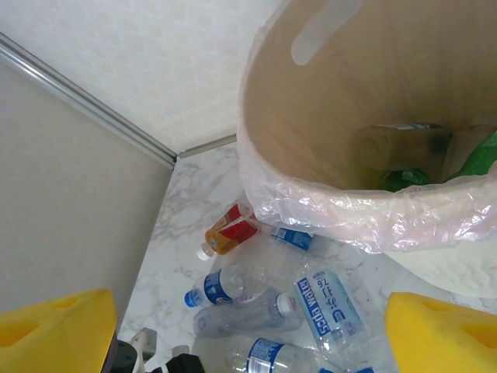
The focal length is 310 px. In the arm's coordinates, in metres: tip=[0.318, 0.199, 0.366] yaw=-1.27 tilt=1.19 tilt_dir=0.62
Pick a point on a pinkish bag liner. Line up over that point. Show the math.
Pinkish bag liner: pixel (342, 210)
Spot straight below the gripper: below the image
Gap right in the image ≈ 0.015 m
Gap up in the image ≈ 0.058 m
Image right, in the arm's axes = (cos(yaw), sin(yaw)) = (cos(-1.27), sin(-1.27)) = (0.296, -0.955)
Image up, in the arm's axes = (-sin(yaw), cos(yaw)) = (0.955, 0.296)
Move = gap right × image right + gap up × image up = 0.015 × (0.296, -0.955) + 0.058 × (0.955, 0.296) = (0.060, 0.003) m
New position = tip + move = (0.318, 0.199) + (0.060, 0.003) = (0.378, 0.202) m
Distance to move = √(0.060² + 0.003²) = 0.060 m
Lined up to begin with (within 0.02 m)? 0.060 ≥ 0.02, so no
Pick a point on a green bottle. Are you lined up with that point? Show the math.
Green bottle: pixel (481, 155)
Spot straight below the gripper: below the image
Gap right in the image ≈ 0.103 m
Gap up in the image ≈ 0.177 m
Image right, in the arm's axes = (cos(yaw), sin(yaw)) = (cos(-1.27), sin(-1.27)) = (0.296, -0.955)
Image up, in the arm's axes = (-sin(yaw), cos(yaw)) = (0.955, 0.296)
Move = gap right × image right + gap up × image up = 0.103 × (0.296, -0.955) + 0.177 × (0.955, 0.296) = (0.200, -0.046) m
New position = tip + move = (0.318, 0.199) + (0.200, -0.046) = (0.518, 0.153) m
Distance to move = √(0.200² + (-0.046)²) = 0.205 m
Lined up (within 0.02 m)? 0.205 ≥ 0.02, so no
